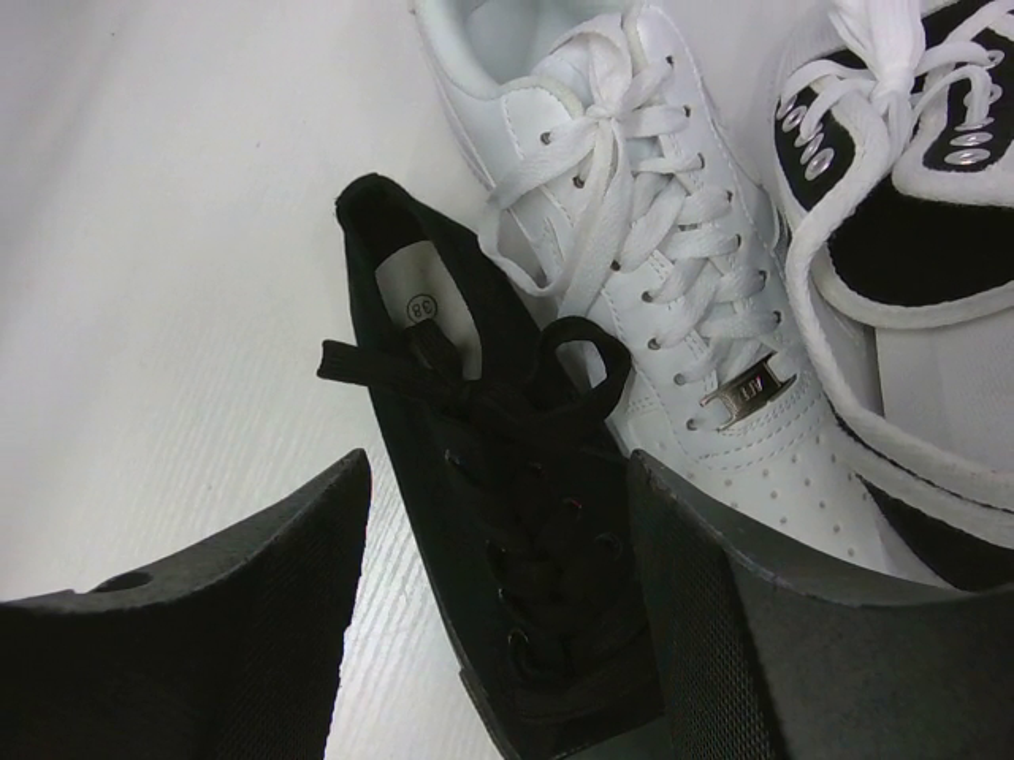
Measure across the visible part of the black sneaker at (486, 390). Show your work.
True span: about 19.1 cm
Edges: (387, 180), (643, 724)
Apparent span = sqrt((643 - 387)^2 + (724 - 180)^2) = 601 px
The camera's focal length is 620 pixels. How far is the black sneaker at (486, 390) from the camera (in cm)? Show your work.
Depth = focal length * true span / apparent span = 620 * 19.1 / 601 = 19.7 cm
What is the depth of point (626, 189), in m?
0.162
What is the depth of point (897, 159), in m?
0.164
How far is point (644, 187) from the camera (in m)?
0.167
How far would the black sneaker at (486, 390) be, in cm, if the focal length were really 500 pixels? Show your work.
Depth = focal length * true span / apparent span = 500 * 19.1 / 601 = 15.9 cm
